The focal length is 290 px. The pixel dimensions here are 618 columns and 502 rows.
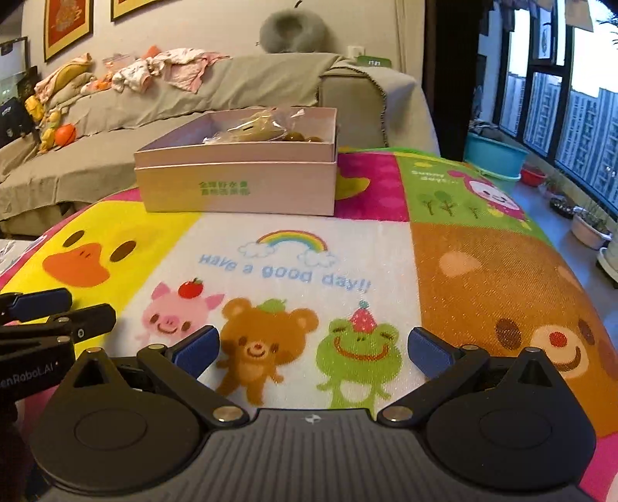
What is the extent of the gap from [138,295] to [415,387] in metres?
0.18

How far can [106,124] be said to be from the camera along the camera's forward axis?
1.22 m

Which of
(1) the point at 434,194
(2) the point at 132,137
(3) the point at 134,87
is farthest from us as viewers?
(3) the point at 134,87

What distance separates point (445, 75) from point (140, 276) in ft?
3.63

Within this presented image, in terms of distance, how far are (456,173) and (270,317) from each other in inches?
12.17

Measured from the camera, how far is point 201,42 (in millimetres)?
1126

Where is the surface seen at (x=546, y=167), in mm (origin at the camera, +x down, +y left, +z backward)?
(-851, -2084, -1842)

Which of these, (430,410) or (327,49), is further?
(327,49)

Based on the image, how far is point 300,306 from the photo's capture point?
0.567 ft

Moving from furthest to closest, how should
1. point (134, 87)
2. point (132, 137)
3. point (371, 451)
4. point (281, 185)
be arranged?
point (134, 87)
point (132, 137)
point (281, 185)
point (371, 451)

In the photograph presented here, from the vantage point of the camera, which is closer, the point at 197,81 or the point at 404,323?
the point at 404,323

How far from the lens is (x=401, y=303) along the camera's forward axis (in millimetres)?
173

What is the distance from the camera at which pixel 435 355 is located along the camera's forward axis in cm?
10.2

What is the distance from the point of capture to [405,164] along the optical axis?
35.3cm

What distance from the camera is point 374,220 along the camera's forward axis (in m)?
0.25

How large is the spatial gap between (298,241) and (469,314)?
13.6 centimetres

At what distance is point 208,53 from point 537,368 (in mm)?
1526

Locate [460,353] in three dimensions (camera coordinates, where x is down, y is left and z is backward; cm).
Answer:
(3.1, -5.0, -8.6)

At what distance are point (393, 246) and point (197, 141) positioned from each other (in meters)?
0.29

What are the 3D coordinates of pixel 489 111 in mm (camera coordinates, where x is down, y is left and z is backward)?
(-1935, -2262, -2828)

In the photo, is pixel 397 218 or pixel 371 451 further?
pixel 397 218

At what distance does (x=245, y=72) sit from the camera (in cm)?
107.9

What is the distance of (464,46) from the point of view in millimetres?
753
